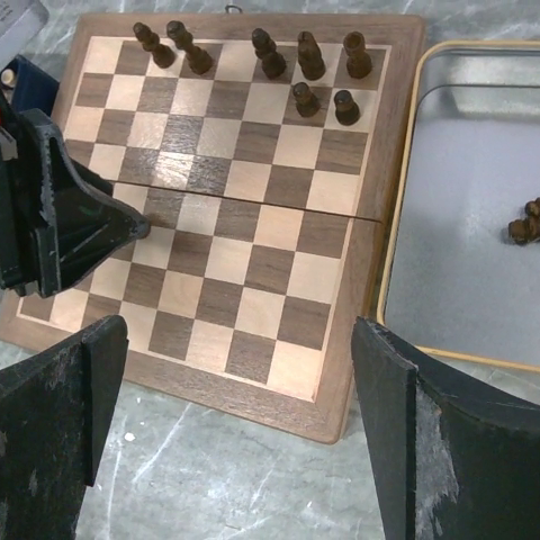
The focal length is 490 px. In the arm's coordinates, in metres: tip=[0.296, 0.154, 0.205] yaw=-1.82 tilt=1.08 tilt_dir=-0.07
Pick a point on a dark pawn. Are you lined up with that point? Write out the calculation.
Dark pawn: pixel (345, 107)
Where the gripper would land, going straight down: (334, 343)
Error right in the picture ≈ 0.015 m
Error up in the picture ≈ 0.147 m
Picture right, in the arm's axes = (cos(yaw), sin(yaw)) = (cos(-1.82), sin(-1.82)) = (-0.247, -0.969)
Picture up, in the arm's axes = (-sin(yaw), cos(yaw)) = (0.969, -0.247)
Move = error right * picture right + error up * picture up = 0.015 * (-0.247, -0.969) + 0.147 * (0.969, -0.247) = (0.139, -0.051) m
New position = tip + move = (0.296, 0.154) + (0.139, -0.051) = (0.435, 0.103) m
Length of the move = sqrt(0.139^2 + (-0.051)^2) = 0.148 m
Lined up (within 0.02 m)? 0.148 >= 0.02, so no
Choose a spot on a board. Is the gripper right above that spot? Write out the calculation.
Board: pixel (260, 185)
Where the gripper would land, going straight down: (334, 343)
Error right in the picture ≈ -0.049 m
Error up in the picture ≈ 0.110 m
Picture right, in the arm's axes = (cos(yaw), sin(yaw)) = (cos(-1.82), sin(-1.82)) = (-0.247, -0.969)
Picture up, in the arm's axes = (-sin(yaw), cos(yaw)) = (0.969, -0.247)
Move = error right * picture right + error up * picture up = -0.049 * (-0.247, -0.969) + 0.110 * (0.969, -0.247) = (0.119, 0.020) m
New position = tip + move = (0.296, 0.154) + (0.119, 0.020) = (0.415, 0.174) m
Length of the move = sqrt(0.119^2 + 0.020^2) = 0.121 m
Lined up (within 0.02 m)? 0.121 >= 0.02, so no
